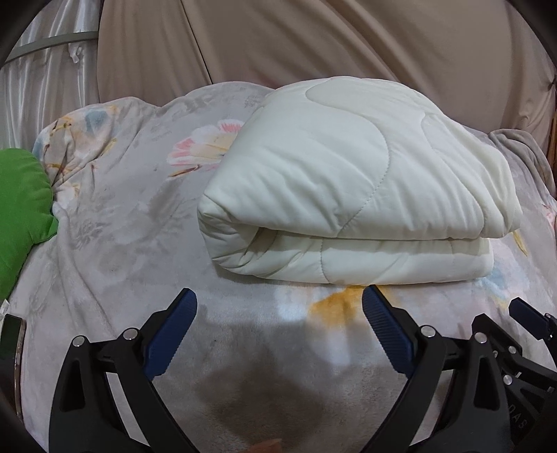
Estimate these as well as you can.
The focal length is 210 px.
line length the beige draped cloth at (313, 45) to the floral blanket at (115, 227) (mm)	527
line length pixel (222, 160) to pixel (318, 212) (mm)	64
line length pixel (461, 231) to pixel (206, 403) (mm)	178
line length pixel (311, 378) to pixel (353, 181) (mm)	108
